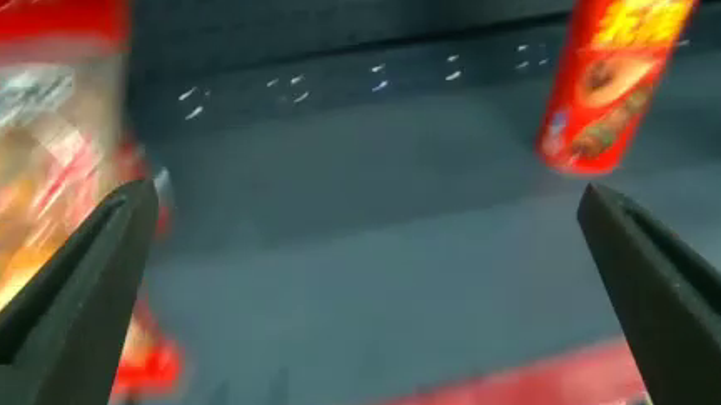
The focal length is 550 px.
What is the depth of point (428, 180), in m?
0.41
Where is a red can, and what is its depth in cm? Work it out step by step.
Pixel: (620, 37)
Edges: (575, 3), (671, 52)
Span in pixels = √((671 − 575)² + (52 − 3)²) = 108 px
Physical span ≈ 7.2 cm
Distance = focal length × physical span ÷ span in pixels = 550 × 7.2 ÷ 108 = 36.7 cm
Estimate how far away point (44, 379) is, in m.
0.07
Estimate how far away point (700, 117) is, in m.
0.48
